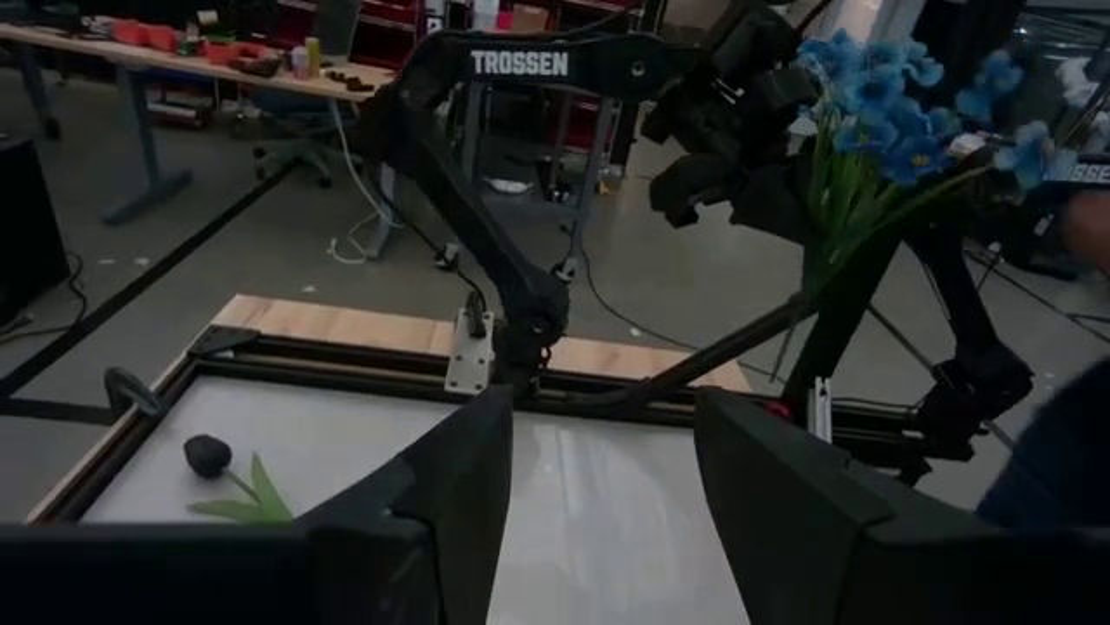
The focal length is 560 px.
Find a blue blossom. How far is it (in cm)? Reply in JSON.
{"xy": [873, 89], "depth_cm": 35.9}
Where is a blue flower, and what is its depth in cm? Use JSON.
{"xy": [861, 138], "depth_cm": 37.7}
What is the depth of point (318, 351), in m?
0.710
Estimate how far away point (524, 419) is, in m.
0.690
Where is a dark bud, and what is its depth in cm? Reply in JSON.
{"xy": [205, 450], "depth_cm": 52.4}
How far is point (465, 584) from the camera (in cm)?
7.2
